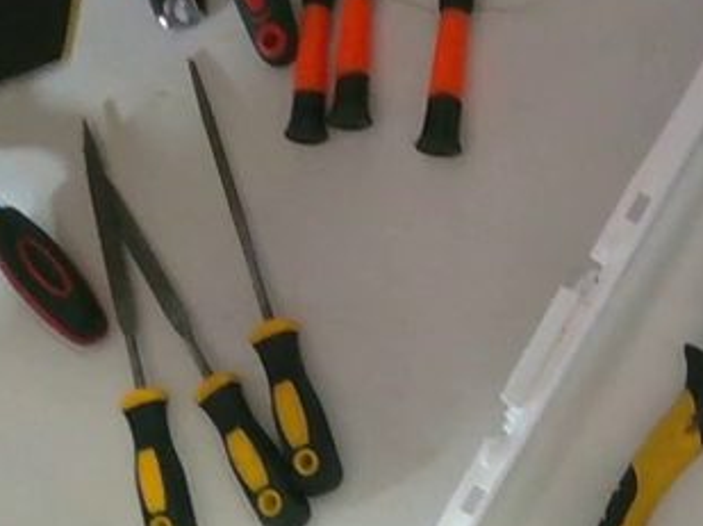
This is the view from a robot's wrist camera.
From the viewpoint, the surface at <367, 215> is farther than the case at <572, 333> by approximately 4.0 in.
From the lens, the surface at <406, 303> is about 11.9 in away.
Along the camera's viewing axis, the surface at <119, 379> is 13.3 in out.
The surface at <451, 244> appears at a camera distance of 11.9 in.
